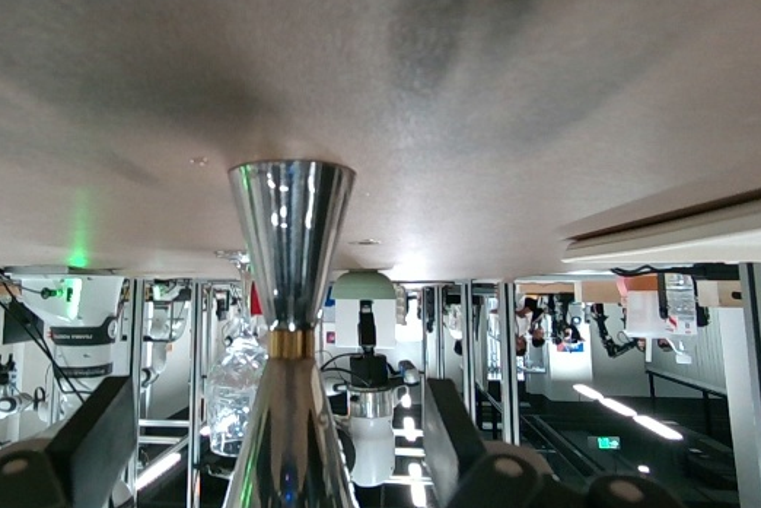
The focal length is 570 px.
Measured from the fingertips in the gripper frame, the steel jigger seen at (x=290, y=286) lies 0 centimetres to the right, 4 centimetres up and 1 centimetre forward.
